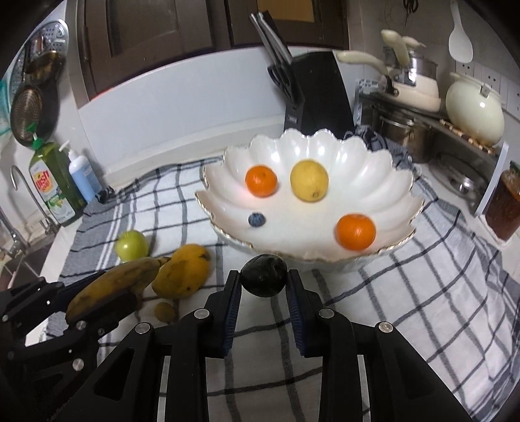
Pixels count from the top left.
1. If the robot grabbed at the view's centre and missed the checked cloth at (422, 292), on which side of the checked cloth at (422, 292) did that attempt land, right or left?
left
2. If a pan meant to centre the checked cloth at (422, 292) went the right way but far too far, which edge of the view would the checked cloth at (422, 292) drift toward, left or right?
left
